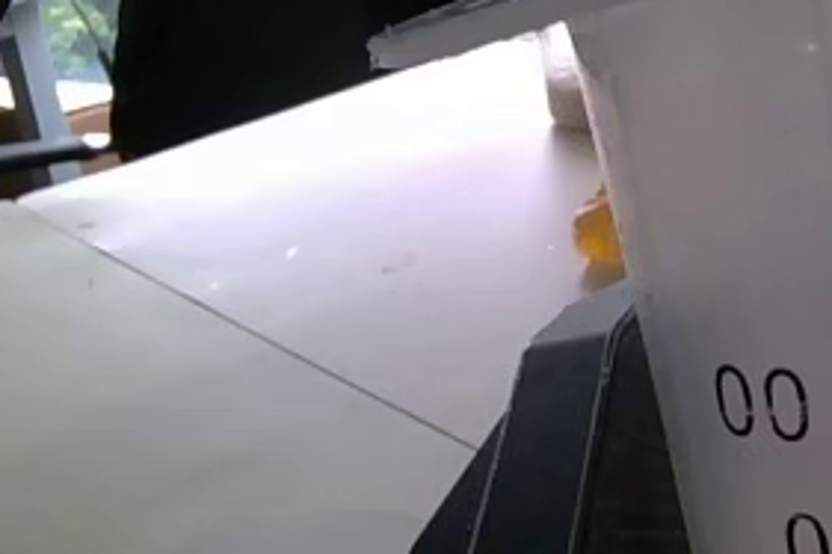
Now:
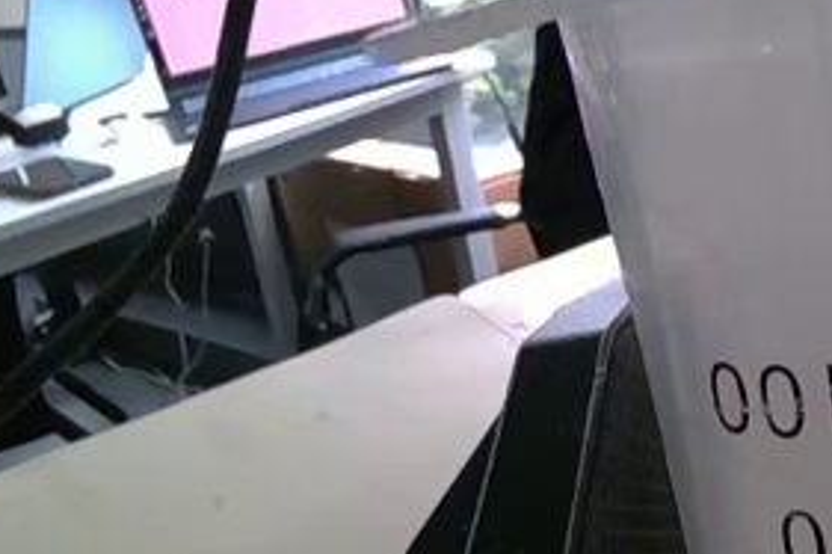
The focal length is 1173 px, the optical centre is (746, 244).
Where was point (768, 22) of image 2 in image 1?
moved
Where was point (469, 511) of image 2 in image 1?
on the gripper
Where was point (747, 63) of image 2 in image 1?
moved
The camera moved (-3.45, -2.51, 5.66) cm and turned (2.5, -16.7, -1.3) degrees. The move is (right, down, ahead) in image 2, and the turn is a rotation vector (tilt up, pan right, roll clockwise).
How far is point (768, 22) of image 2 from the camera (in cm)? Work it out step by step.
In image 1: it moved, so can't triangulate
Estimated depth ≈ 7.0 cm
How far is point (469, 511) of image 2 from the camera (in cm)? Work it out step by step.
In image 1: it moves with the camera, so can't triangulate
Estimated depth ≈ 6.9 cm
